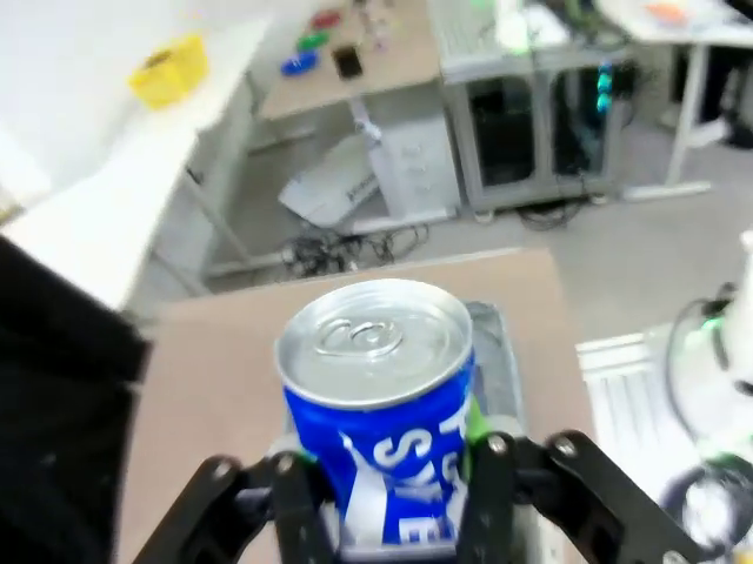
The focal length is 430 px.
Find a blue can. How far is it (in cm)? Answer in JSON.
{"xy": [379, 405], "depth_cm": 9.4}
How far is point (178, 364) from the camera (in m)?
0.579
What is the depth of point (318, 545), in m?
0.074
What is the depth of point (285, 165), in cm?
241.3
